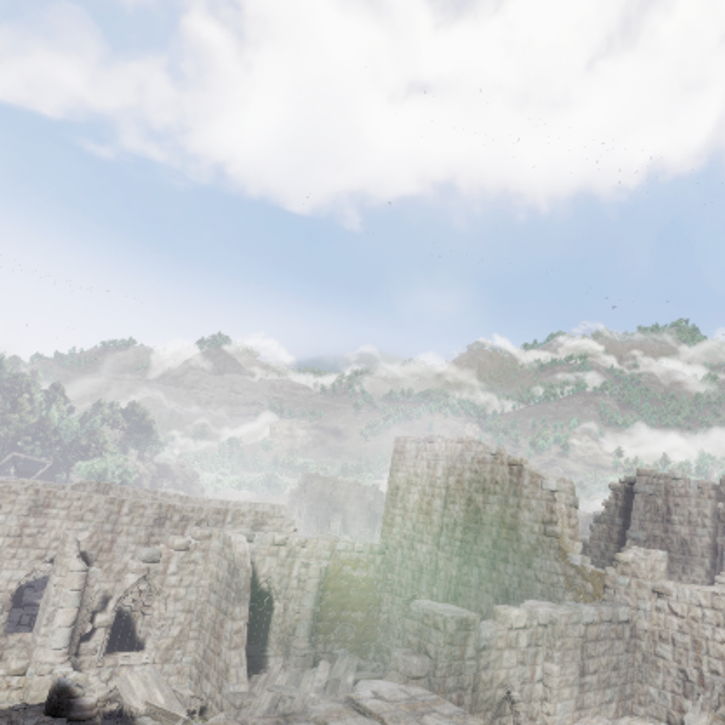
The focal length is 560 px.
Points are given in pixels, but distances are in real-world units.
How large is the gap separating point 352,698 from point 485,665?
28.6 feet

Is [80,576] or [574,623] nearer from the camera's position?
[574,623]

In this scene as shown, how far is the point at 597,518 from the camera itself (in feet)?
101

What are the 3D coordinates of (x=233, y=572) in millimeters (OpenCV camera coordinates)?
(-4909, 8495, 22830)

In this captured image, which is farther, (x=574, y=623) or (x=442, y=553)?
(x=442, y=553)

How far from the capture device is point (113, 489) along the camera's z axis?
35.4 metres

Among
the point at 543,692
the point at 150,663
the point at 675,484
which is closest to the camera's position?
the point at 543,692

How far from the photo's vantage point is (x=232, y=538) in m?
23.9

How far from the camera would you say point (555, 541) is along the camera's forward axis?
22375mm

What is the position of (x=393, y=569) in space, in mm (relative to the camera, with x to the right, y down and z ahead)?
(1878, 11361, 29972)

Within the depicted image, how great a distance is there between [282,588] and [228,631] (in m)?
4.89

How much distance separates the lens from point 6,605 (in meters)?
23.9

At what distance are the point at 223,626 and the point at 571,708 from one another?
43.3 feet

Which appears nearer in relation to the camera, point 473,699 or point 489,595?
point 473,699

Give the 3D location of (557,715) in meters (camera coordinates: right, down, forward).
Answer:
(5.51, 9.99, 15.01)

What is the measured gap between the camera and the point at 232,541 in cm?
2378

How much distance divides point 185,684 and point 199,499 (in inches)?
629

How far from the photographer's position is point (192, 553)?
2439cm

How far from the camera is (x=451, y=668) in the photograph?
42.5 ft

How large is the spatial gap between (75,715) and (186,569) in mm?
7718

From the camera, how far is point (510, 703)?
1477cm

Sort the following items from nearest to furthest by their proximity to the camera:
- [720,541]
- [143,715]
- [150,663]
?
[143,715], [150,663], [720,541]

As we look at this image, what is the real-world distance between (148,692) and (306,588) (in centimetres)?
779
